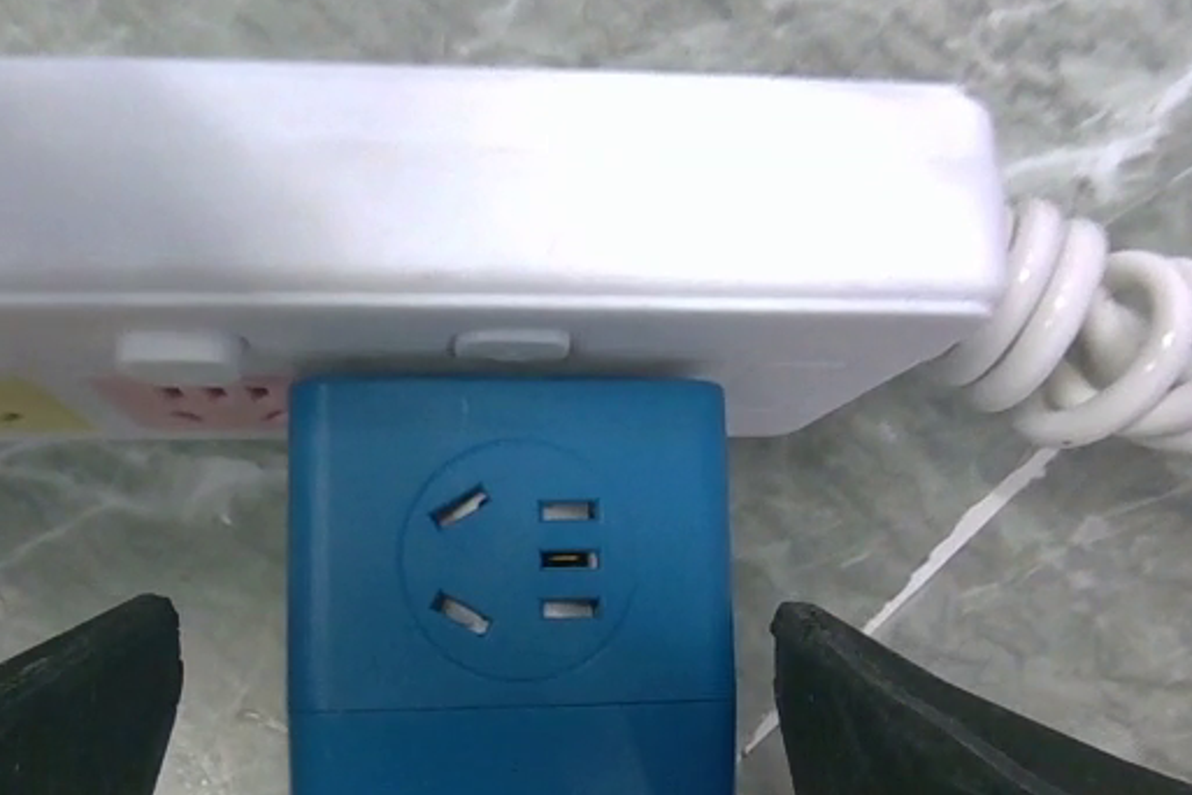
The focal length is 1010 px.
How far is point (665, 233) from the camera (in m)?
0.113
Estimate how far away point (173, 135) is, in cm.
11.0
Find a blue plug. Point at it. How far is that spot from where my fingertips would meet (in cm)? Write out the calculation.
Where the fingertips would meet: pixel (471, 624), depth ≈ 14.9 cm
Blue plug: pixel (510, 542), depth ≈ 12.4 cm
Ahead = object depth - fingertip depth = 12.4 - 14.9 = -2.5 cm
Right of the fingertips ≈ 0.6 cm
Down from the fingertips ≈ -1.3 cm
Total distance = sqrt(ahead^2 + right^2 + down^2) = sqrt((-2.5)^2 + 0.6^2 + (-1.3)^2) = 2.9 cm
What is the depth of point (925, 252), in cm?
11.5
